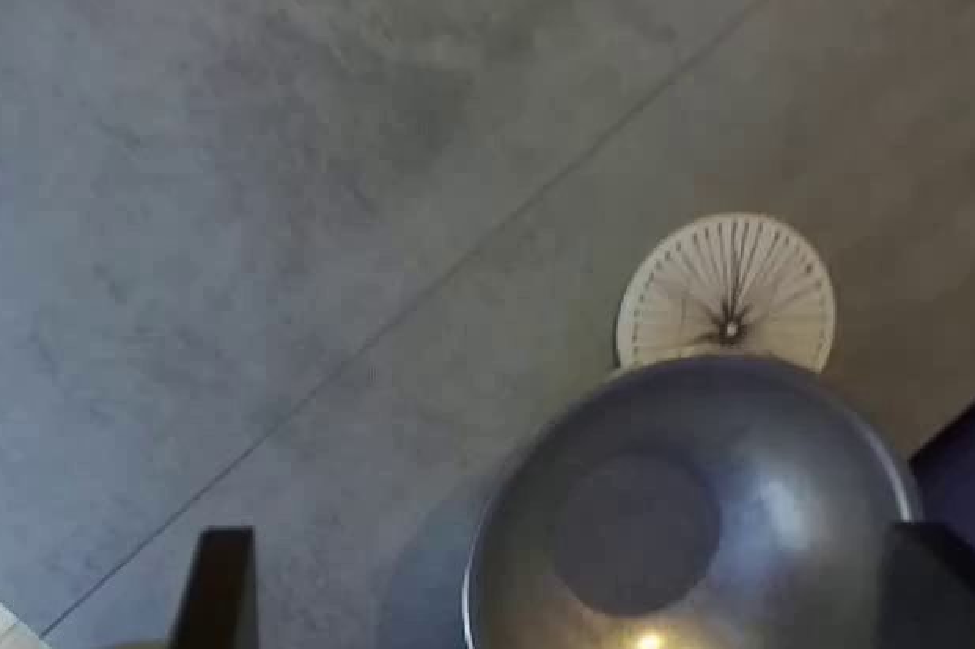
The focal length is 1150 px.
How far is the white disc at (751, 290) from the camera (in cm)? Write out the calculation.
Actual span: about 9.5 cm
Edge pixels: (628, 288), (833, 292)
Span in pixels = sqrt((833 - 628)^2 + (292 - 288)^2) = 205 px
Distance from the camera = focal length * actual span / span in pixels = 1150 * 9.5 / 205 = 53.3 cm
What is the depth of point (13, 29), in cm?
45.6
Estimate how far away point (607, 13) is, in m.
0.49
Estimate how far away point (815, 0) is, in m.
0.50
